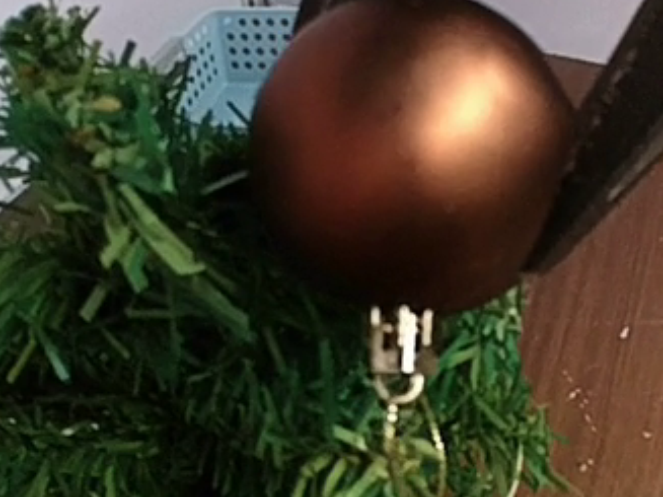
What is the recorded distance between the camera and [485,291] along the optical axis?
0.09 metres

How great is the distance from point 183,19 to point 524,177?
77.5 centimetres

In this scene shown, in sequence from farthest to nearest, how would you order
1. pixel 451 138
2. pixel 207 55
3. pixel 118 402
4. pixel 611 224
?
pixel 207 55 > pixel 611 224 > pixel 118 402 > pixel 451 138

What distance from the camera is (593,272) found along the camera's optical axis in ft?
1.45

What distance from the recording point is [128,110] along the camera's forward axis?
0.310 ft

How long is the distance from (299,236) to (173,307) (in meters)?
0.03

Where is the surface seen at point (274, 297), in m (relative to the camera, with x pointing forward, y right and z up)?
(0.112, -0.009, -0.008)

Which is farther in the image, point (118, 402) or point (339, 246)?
point (118, 402)

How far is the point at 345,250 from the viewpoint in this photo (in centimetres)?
8.5

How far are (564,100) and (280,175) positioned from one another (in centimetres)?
3.9

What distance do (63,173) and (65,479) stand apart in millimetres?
72

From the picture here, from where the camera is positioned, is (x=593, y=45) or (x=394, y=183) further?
(x=593, y=45)

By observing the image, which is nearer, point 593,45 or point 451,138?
point 451,138

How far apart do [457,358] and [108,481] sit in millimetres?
76

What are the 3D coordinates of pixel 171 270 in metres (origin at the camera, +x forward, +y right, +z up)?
(0.091, -0.022, -0.003)

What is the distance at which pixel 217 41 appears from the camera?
25.79 inches

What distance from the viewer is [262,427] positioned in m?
0.12

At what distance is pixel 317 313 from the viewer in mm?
113

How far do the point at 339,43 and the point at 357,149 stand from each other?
1.5 centimetres

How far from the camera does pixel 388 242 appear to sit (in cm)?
8.2

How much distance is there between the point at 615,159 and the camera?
0.08 m

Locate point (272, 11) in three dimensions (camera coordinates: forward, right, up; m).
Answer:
(0.624, -0.059, 0.225)

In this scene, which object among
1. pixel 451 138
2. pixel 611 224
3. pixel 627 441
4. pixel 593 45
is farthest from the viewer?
pixel 593 45
